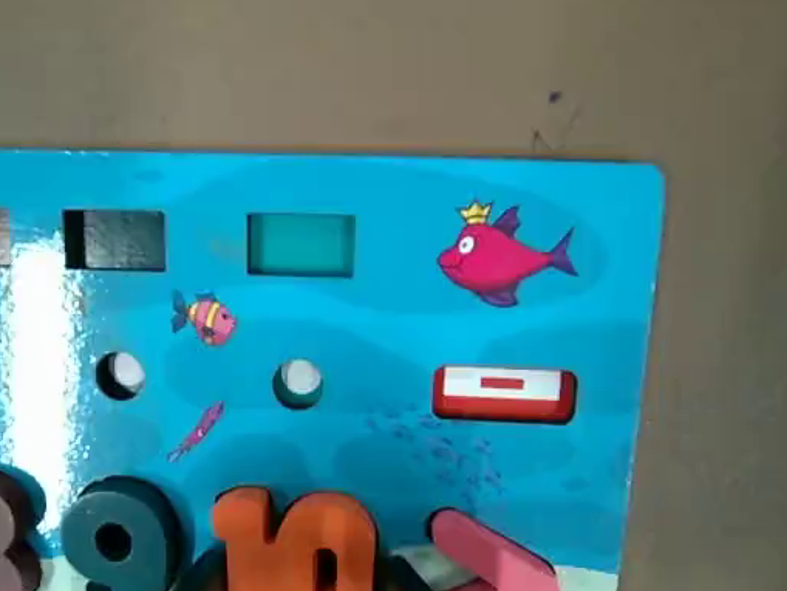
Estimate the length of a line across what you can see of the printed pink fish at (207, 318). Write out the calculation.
Physical span ~ 1.5 cm
Endpoints: (173, 316), (235, 321)
Span in pixels = sqrt((235 - 173)**2 + (321 - 316)**2) = 62 px
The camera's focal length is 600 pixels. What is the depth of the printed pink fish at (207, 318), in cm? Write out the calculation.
Distance = focal length * physical span / span in pixels = 600 * 1.5 / 62 = 14.5 cm
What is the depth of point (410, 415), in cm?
14.4
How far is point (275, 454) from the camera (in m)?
0.148
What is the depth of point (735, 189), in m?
0.133
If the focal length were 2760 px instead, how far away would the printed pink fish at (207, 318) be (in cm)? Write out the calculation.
Distance = focal length * physical span / span in pixels = 2760 * 1.5 / 62 = 66.8 cm
